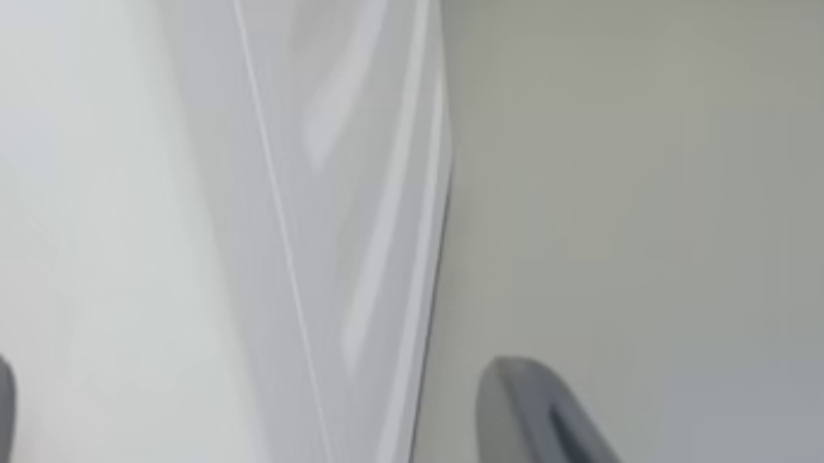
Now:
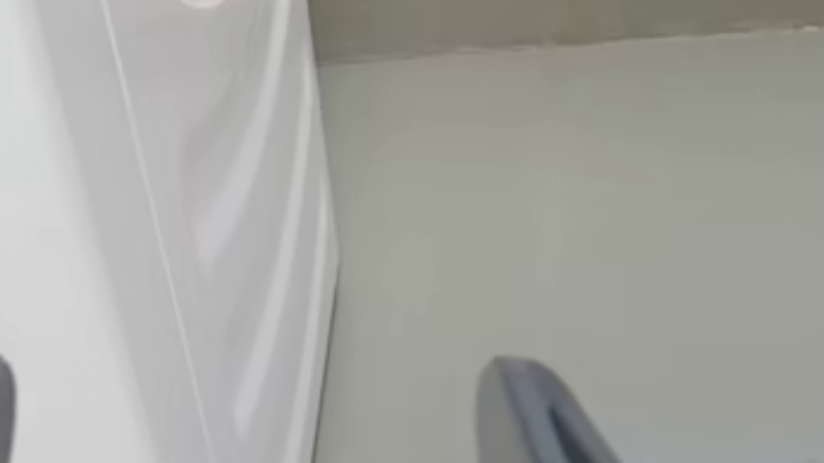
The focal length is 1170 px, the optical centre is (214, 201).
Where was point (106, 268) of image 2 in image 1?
[197, 164]
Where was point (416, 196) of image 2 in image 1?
[538, 91]
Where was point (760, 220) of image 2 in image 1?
out of view
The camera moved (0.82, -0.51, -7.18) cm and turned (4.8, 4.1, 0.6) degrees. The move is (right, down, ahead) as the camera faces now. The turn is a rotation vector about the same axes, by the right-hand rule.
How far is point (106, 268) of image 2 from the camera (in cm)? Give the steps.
Match in image 1: (197, 164)
Lens distortion: small
With the camera's turn undone = (197, 164) rotated by (-4.8, -4.1, -0.6) degrees = (113, 263)
Disparity in x = 113 - 106 = 7 px, too small to triangulate
Depth ≈ 33.1 cm
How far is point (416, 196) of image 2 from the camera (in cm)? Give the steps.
Match in image 1: (538, 91)
Lens distortion: small
With the camera's turn undone = (538, 91) rotated by (-4.8, -4.1, -0.6) degrees = (448, 188)
Disparity in x = 448 - 416 = 32 px
Pixels from centre = 448 - 214 = 234 px
Depth = (focal length * move right - pixels from centre * move ahead) / disparity = (1170 * 0.82 - 234 * (-7.18)) / 32 = (959.4 - (-1680.12)) / 32 = 2639.52 / 32 = 82.5 cm
